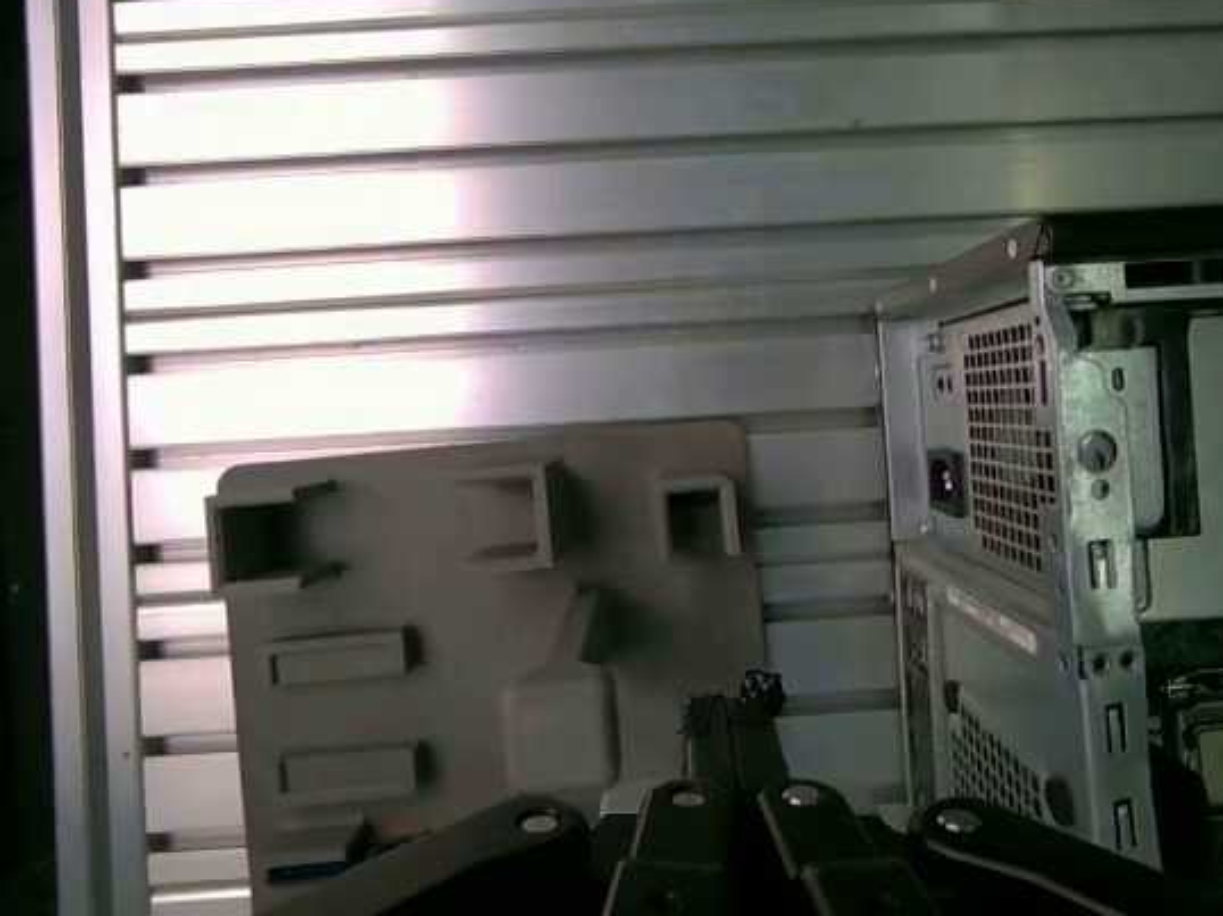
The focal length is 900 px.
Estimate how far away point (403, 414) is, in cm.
37.8
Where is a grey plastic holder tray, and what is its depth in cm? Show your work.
Position in the image: (469, 626)
Opposite edges: (236, 682), (761, 614)
Size in pixels = sqrt((761 - 236)^2 + (682 - 614)^2) = 529 px
Real size ≈ 21.7 cm
Distance = focal length * real size / size in pixels = 900 * 21.7 / 529 = 36.9 cm
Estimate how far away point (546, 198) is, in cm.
38.2
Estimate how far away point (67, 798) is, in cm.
36.8
